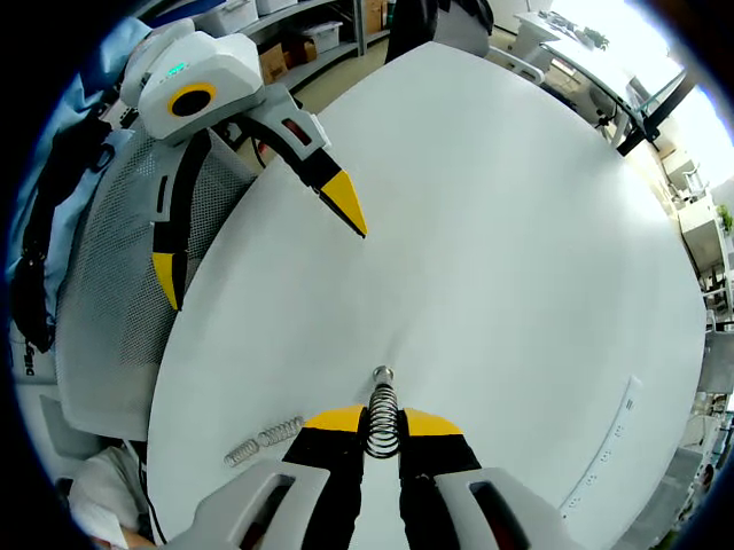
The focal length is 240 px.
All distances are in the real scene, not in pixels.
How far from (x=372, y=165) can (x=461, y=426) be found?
0.908ft

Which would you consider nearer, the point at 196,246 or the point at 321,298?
the point at 321,298

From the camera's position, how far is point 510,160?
237mm

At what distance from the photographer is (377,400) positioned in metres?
0.118

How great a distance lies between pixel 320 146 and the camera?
0.137 meters

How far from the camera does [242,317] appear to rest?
0.212 meters

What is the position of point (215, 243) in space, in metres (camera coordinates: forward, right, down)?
(0.224, -0.180, -0.054)

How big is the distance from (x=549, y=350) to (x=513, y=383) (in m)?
0.055

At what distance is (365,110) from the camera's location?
249mm

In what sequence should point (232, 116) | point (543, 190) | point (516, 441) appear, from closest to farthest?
point (232, 116), point (516, 441), point (543, 190)

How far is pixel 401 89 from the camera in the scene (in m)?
0.257

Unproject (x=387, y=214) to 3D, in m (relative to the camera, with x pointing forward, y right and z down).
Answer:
(0.225, 0.010, -0.074)

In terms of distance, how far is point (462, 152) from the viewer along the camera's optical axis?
9.35 inches

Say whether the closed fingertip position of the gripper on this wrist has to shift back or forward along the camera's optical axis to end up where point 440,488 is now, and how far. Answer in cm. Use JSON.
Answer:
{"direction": "back", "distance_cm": 7.8}

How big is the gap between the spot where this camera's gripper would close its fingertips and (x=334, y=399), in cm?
9.1

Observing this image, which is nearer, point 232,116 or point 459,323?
point 232,116

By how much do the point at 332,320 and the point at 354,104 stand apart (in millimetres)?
276

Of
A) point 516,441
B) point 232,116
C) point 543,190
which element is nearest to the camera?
point 232,116

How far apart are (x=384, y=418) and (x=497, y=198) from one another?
0.785 ft

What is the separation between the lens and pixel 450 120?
0.247 metres

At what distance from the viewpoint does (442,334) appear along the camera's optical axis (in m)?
0.207

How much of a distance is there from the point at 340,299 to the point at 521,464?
10.48 inches

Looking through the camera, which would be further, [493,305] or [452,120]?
[452,120]

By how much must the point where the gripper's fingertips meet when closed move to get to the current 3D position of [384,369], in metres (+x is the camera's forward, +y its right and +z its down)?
(0.072, 0.002, 0.003)

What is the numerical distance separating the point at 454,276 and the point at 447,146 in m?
0.159

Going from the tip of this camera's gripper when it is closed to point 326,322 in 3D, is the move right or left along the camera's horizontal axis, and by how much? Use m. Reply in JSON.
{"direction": "left", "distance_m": 0.049}

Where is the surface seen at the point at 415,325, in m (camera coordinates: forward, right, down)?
(0.209, 0.034, 0.029)
